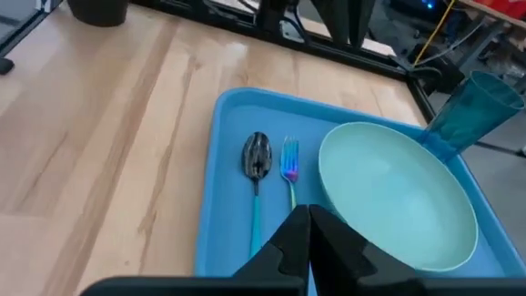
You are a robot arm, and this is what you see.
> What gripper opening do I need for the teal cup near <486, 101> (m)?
0.074
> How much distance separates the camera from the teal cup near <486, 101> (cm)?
41.3
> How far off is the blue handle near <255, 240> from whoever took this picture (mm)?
324
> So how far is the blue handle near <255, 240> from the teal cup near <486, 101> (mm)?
374
